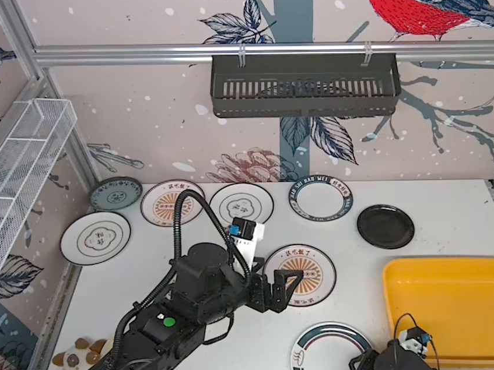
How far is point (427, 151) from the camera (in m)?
1.194
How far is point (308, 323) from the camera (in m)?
0.947
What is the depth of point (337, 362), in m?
0.897
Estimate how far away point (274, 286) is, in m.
0.664
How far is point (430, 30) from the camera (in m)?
0.938
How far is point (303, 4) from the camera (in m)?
0.898
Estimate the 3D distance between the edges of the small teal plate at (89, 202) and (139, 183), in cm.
14.6
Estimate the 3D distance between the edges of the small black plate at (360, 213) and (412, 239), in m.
0.149
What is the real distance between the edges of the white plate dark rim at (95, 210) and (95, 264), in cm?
16.3
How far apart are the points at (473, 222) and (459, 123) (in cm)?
26.8
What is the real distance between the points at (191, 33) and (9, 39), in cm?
37.9
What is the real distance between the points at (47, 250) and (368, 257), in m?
0.803
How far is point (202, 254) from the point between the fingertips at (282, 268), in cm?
20.7
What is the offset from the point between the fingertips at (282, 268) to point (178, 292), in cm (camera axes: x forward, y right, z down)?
-17.4, -14.7, 1.5
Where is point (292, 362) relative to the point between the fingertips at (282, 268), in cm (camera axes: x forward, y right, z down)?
12.1, 2.2, 20.8
